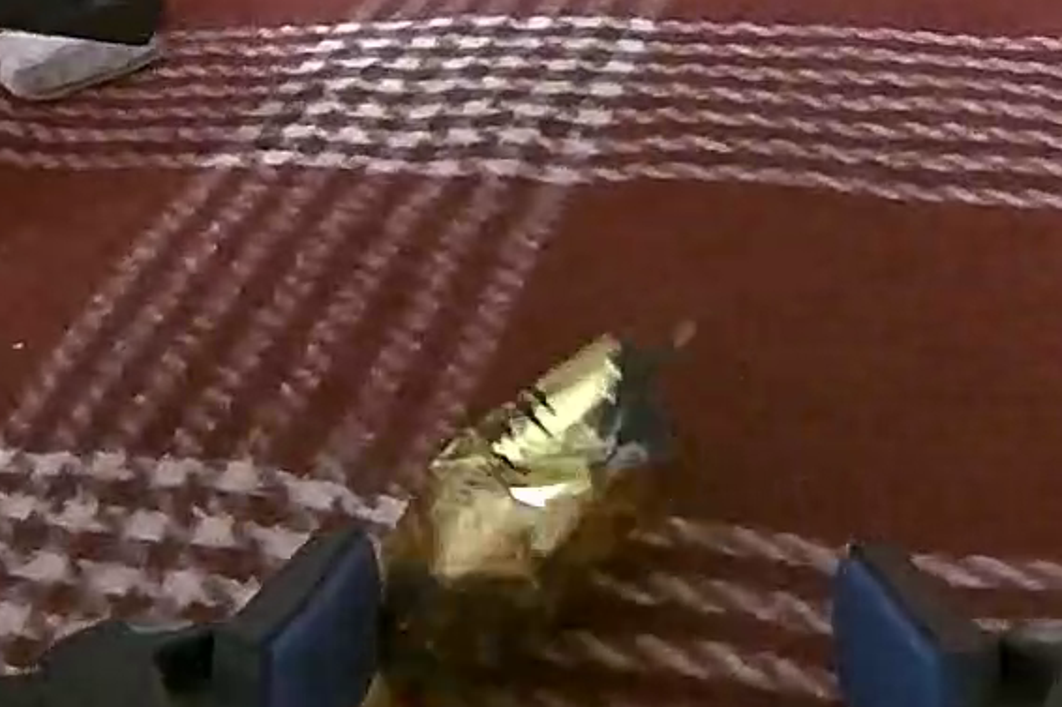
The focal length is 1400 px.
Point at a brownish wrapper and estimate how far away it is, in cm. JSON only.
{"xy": [537, 497], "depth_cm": 14.2}
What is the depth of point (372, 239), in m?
0.263
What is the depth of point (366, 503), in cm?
20.2
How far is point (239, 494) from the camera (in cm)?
20.5
